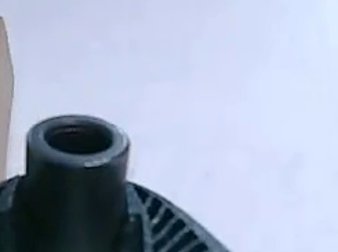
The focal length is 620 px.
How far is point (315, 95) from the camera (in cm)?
30.3
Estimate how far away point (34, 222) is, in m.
0.120
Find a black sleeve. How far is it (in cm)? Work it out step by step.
Position in the image: (74, 171)
Opposite edges: (14, 217), (126, 219)
Span in the image = √((126 - 14)² + (219 - 217)²) = 112 px
Physical span ≈ 2.2 cm
Depth = focal length × physical span / span in the image = 620 × 2.2 / 112 = 12.2 cm
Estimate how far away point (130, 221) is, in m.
0.121
